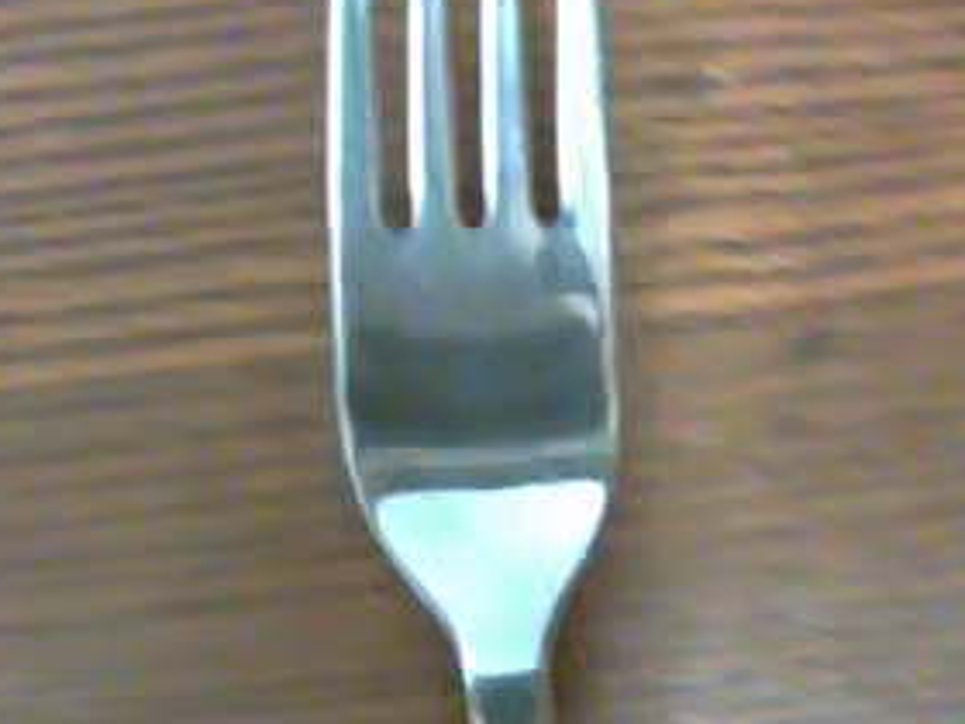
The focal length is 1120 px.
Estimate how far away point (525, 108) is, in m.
0.103
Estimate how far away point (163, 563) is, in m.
0.103
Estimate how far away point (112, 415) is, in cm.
10.3
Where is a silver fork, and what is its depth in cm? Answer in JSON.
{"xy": [470, 305], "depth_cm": 10.2}
